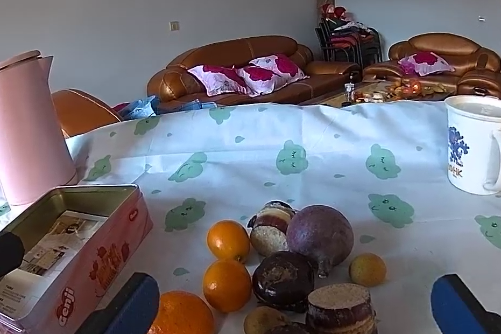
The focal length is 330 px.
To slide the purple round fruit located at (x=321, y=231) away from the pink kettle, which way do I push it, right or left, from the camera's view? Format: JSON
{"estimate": "right"}
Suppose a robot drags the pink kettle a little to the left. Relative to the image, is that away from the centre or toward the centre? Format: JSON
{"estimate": "away from the centre"}
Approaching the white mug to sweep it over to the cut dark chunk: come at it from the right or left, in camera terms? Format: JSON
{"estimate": "right"}
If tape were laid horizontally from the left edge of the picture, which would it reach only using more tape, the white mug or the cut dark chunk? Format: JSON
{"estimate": "the white mug"}
